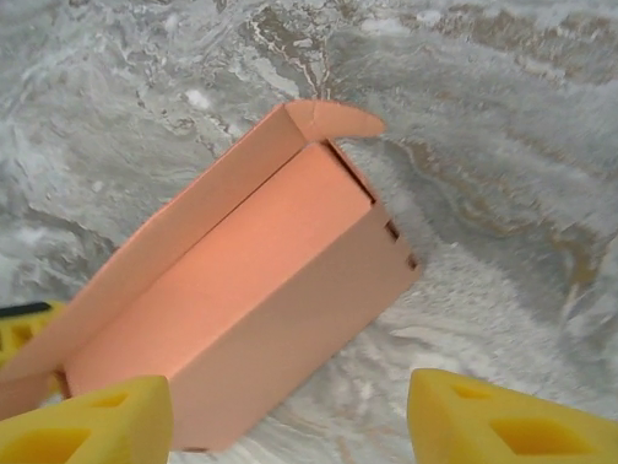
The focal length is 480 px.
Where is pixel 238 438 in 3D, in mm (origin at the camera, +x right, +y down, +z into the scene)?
(-40, 116, 271)

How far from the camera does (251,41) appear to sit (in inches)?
15.15

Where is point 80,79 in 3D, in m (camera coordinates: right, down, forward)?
(-0.234, -0.156, 0.470)

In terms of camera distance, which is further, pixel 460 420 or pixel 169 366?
pixel 169 366

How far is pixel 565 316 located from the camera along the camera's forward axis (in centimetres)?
23.0

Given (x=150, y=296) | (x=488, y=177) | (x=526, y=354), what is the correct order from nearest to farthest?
(x=150, y=296) < (x=526, y=354) < (x=488, y=177)

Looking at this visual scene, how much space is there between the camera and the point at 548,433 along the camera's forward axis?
0.07 meters

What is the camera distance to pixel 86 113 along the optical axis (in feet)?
1.46

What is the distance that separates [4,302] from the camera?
0.40 meters

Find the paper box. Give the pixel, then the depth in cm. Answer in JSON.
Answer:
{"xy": [247, 287], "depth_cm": 17.8}

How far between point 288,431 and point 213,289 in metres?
0.12

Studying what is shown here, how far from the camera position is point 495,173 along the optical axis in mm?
266

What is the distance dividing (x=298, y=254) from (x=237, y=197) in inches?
1.25

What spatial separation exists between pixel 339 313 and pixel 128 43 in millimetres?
377

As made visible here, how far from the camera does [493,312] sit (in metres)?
0.24

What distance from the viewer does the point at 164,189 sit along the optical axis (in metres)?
0.37

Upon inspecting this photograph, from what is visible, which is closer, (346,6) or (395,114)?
(395,114)

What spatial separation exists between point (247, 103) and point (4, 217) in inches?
10.67
